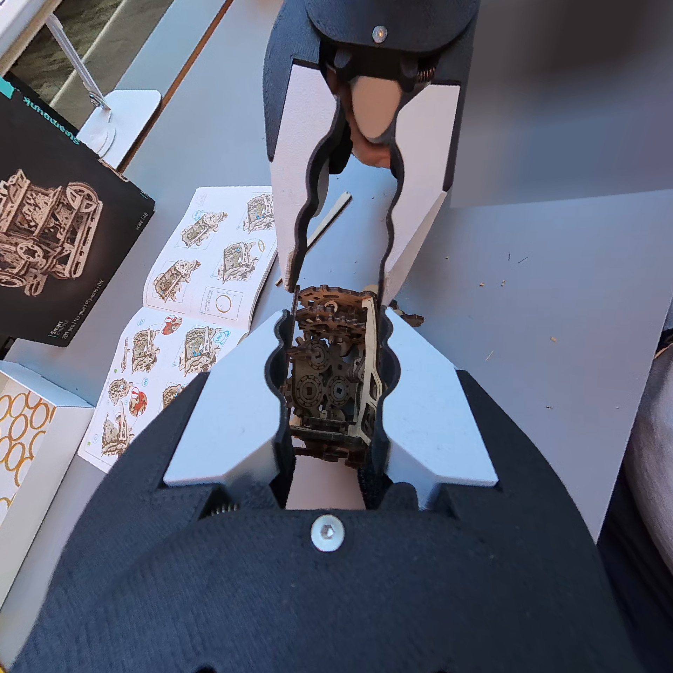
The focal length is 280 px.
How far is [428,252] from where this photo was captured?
0.214 meters

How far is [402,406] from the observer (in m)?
0.080

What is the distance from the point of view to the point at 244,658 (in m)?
0.038

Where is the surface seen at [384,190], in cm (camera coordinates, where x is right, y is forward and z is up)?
(4.1, 24.4, 12.6)

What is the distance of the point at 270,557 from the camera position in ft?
0.155

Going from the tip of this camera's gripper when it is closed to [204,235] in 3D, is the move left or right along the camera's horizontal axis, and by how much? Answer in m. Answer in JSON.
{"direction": "left", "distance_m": 0.138}

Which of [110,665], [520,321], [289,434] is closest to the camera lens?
[110,665]

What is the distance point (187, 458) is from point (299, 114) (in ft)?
0.487

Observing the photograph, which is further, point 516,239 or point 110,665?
point 516,239

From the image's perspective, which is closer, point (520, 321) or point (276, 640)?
point (276, 640)

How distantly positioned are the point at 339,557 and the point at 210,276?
0.269m

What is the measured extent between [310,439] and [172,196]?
0.353m

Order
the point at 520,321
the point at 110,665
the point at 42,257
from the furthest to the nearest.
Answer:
1. the point at 42,257
2. the point at 520,321
3. the point at 110,665

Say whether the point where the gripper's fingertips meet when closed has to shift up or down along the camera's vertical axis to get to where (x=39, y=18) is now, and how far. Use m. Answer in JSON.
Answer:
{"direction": "up", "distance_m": 0.325}

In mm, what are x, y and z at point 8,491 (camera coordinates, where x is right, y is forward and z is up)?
(-330, 284, -156)

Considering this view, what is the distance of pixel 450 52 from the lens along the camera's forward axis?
0.118m

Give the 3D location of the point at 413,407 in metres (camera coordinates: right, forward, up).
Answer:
(0.022, 0.079, -0.020)

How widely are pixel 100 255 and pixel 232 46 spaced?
13.79 inches

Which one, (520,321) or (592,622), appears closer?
(592,622)

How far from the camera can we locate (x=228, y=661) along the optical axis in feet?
0.124

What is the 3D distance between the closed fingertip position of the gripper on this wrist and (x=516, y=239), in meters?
0.143

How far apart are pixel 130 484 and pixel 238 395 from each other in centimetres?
3.1

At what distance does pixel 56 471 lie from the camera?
0.258m

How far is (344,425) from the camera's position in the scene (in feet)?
0.446

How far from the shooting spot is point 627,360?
15.7 centimetres

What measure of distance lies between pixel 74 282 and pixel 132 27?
13.348 feet

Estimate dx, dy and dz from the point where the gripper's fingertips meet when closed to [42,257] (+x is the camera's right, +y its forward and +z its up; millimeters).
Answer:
(-285, 122, 62)
